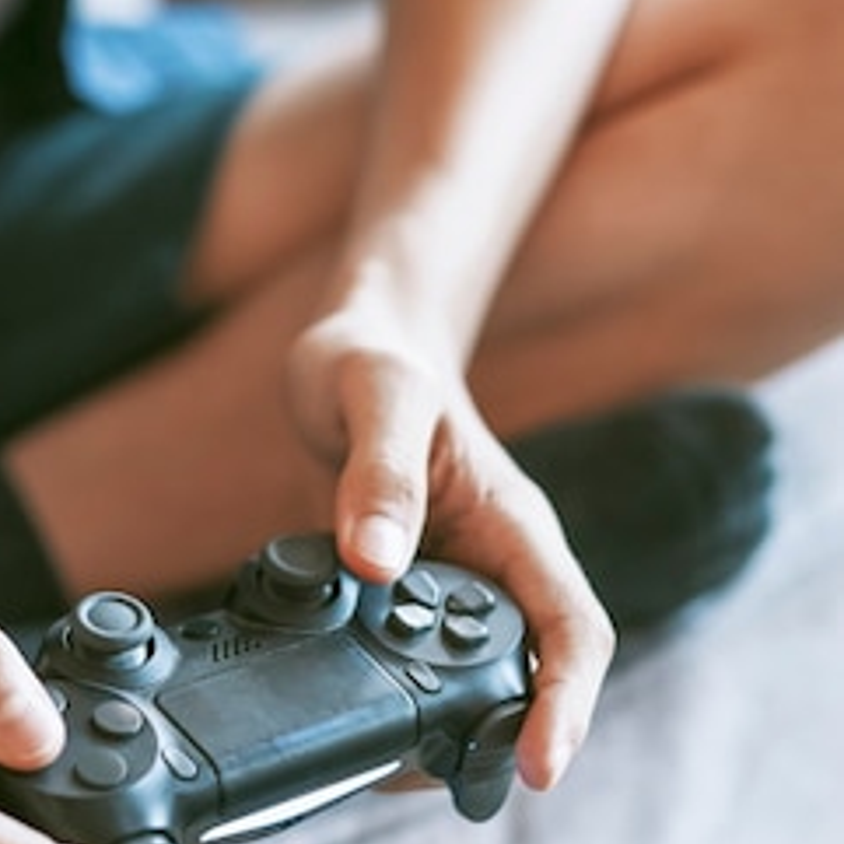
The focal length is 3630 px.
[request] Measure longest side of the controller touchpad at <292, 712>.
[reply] 60 mm
